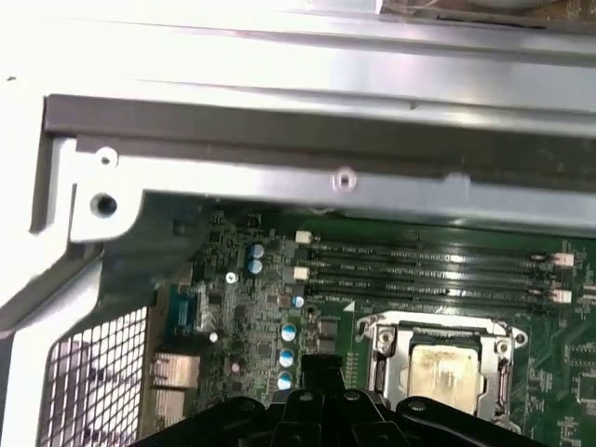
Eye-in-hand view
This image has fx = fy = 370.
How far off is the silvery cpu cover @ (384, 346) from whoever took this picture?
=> 22 cm
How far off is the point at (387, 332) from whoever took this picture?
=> 21 cm
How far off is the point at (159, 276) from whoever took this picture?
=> 15 cm
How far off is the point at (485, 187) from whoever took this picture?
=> 7 cm
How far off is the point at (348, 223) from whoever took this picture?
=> 22 cm
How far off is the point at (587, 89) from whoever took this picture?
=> 25 cm
